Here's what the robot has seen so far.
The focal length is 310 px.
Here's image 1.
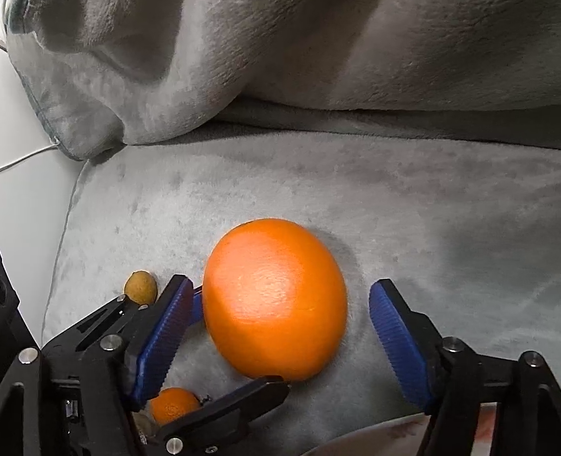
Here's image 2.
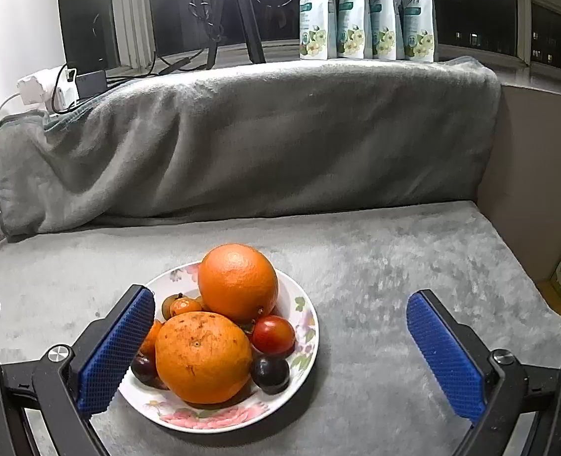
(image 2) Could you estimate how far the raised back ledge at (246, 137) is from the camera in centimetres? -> Approximately 35.4 centimetres.
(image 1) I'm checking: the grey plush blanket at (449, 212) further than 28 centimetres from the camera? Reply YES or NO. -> NO.
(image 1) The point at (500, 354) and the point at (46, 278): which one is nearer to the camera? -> Closer: the point at (500, 354)
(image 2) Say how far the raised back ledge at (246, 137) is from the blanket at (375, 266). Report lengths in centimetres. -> They're about 21.1 centimetres apart.
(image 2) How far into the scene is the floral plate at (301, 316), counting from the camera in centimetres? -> Close to 24.9 centimetres.
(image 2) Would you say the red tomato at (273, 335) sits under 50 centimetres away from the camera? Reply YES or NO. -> YES.
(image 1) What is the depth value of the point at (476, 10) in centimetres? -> Maybe 5.7 centimetres.
